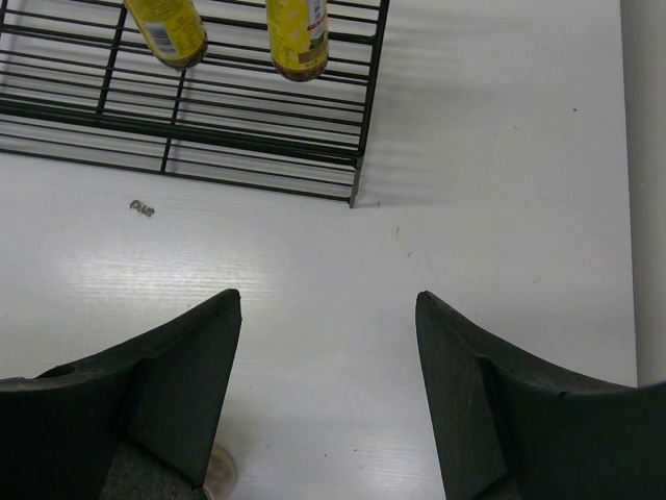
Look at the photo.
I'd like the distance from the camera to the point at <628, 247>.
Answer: 45.9 centimeters.
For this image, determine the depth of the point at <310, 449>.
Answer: 42.6 centimeters.
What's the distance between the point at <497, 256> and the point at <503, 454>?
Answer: 41.5 centimeters.
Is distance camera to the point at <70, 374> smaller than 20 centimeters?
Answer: Yes.
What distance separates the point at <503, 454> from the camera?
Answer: 6.7 centimeters.
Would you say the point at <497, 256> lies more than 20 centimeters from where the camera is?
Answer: Yes.
